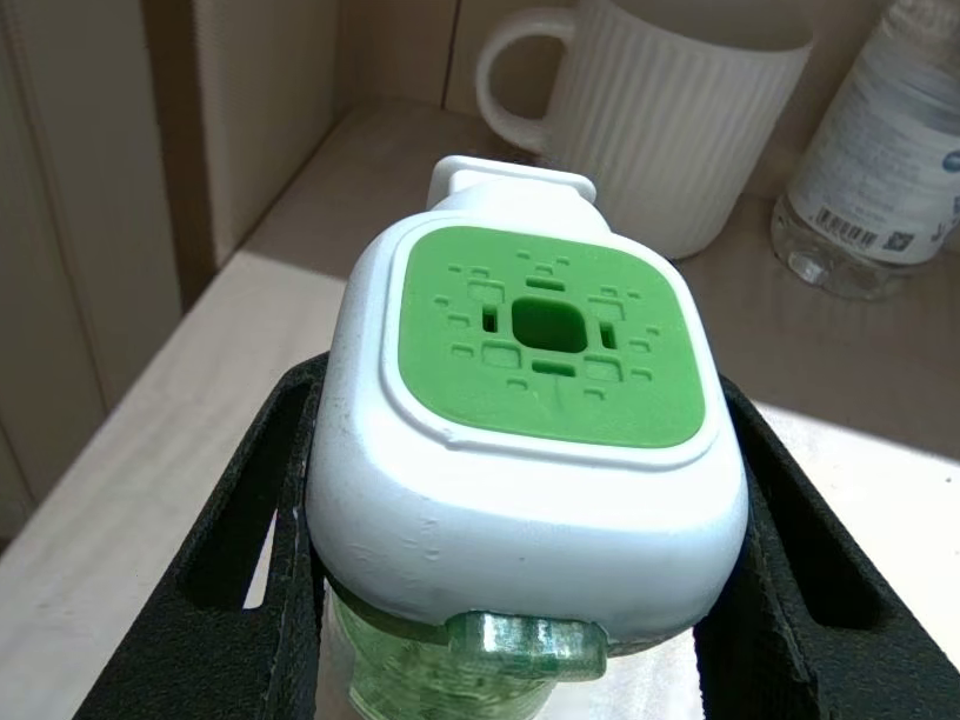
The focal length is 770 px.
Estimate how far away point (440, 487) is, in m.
0.068
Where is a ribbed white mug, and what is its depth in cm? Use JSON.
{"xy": [687, 42], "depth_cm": 25.8}
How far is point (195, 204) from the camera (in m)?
0.265
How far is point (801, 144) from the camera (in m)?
0.352
